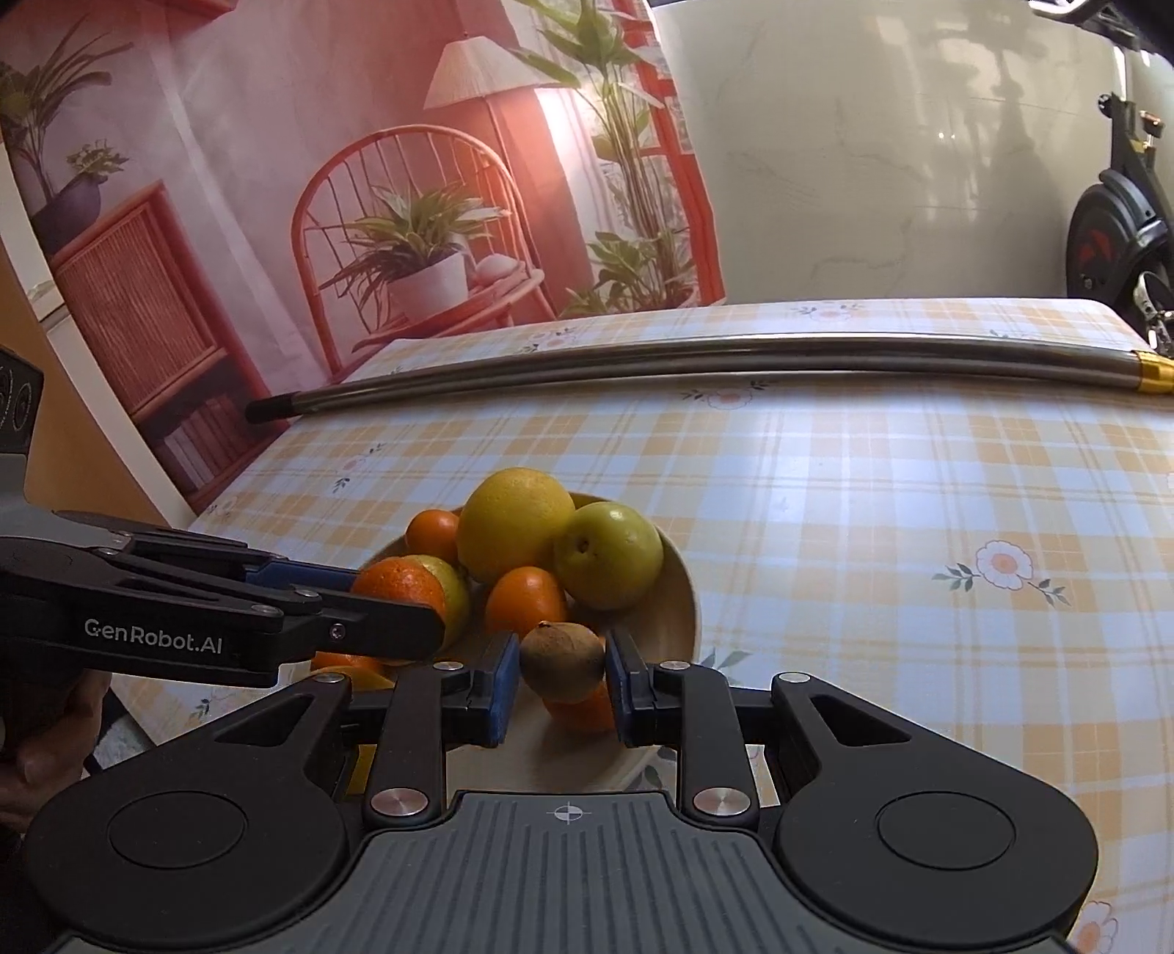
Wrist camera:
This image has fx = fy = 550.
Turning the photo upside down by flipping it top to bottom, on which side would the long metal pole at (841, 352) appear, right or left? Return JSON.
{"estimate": "right"}
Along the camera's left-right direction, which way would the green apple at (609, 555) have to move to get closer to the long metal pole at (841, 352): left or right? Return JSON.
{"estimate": "right"}
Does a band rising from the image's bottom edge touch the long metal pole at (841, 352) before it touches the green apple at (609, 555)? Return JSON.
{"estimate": "no"}
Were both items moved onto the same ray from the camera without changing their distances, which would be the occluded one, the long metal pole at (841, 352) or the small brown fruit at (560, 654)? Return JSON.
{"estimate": "the long metal pole"}
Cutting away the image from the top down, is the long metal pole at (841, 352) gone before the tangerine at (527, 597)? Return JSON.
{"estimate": "yes"}
